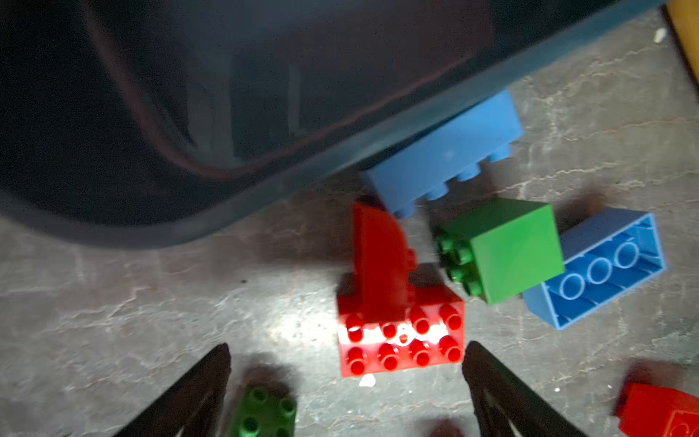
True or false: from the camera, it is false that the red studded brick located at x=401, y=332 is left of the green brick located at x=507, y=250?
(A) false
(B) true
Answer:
A
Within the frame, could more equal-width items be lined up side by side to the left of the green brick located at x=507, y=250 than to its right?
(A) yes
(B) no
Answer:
A
